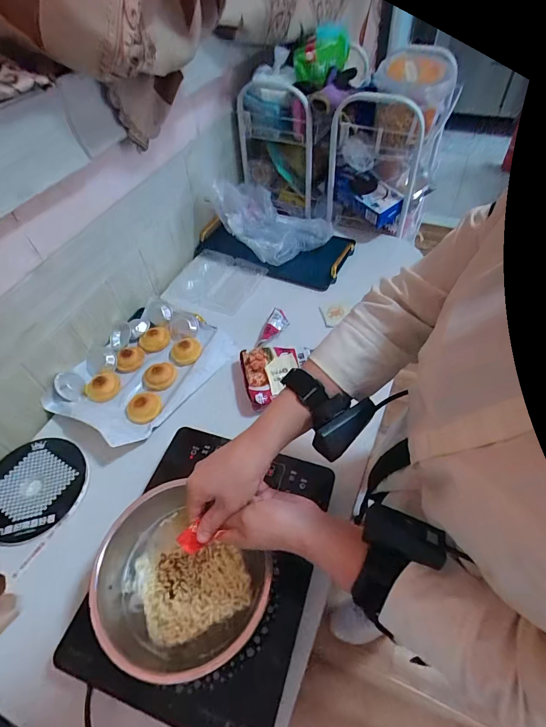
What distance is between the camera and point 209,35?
2.384ft

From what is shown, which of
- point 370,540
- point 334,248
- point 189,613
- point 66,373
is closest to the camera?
point 370,540

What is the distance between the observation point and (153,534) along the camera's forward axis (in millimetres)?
523

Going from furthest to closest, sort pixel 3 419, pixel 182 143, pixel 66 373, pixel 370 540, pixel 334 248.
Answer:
pixel 334 248 > pixel 182 143 > pixel 66 373 > pixel 3 419 > pixel 370 540

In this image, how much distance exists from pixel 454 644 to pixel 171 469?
0.454 metres

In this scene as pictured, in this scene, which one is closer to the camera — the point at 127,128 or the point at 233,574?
the point at 233,574

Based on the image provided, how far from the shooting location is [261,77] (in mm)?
994

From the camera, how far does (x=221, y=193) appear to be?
95.2cm

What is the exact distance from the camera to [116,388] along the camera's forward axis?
2.542ft

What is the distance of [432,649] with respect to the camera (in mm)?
319

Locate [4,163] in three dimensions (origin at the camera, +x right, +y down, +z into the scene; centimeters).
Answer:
(-37.9, -28.2, 54.1)

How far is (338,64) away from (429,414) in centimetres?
110.3

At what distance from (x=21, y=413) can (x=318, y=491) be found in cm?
54.8

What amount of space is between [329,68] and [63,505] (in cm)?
119.9

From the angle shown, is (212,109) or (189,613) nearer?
(189,613)

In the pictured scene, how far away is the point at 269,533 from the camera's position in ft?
1.211

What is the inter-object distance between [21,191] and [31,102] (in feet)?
0.400

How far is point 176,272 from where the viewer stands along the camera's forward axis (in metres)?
1.021

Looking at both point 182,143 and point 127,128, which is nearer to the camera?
point 127,128

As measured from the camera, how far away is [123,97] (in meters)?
0.658

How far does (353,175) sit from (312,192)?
0.429ft

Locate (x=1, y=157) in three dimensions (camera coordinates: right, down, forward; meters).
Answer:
(-0.380, -0.288, 0.535)

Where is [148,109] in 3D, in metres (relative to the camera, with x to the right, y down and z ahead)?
(-0.242, -0.494, 0.745)
